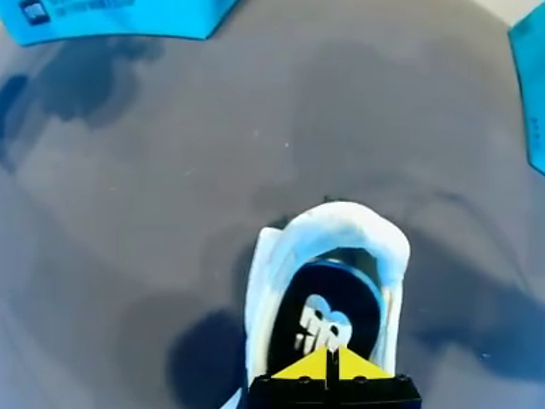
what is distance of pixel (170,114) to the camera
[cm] 23.7 cm
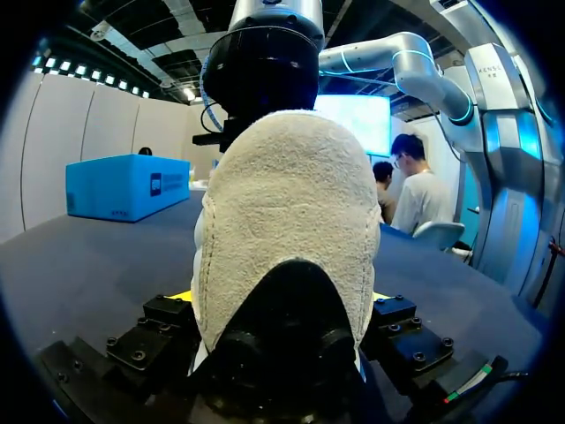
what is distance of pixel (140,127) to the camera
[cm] 169.9 cm
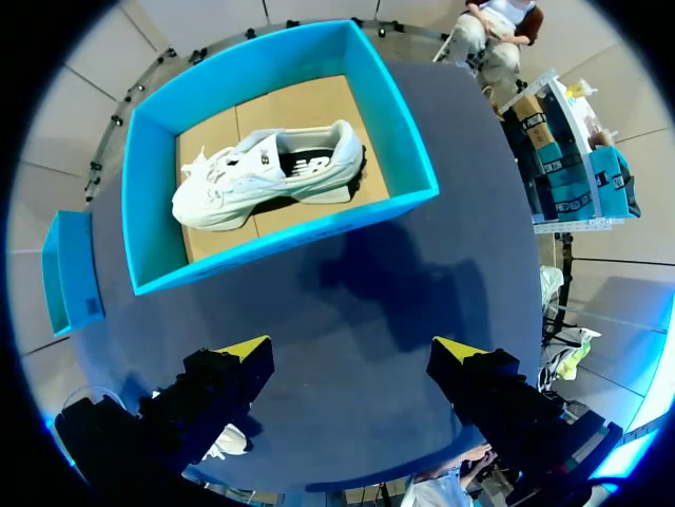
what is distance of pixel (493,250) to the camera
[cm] 35.4 cm
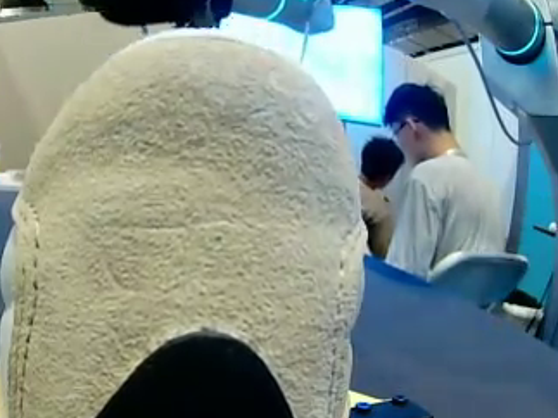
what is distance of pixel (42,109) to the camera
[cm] 202.7 cm
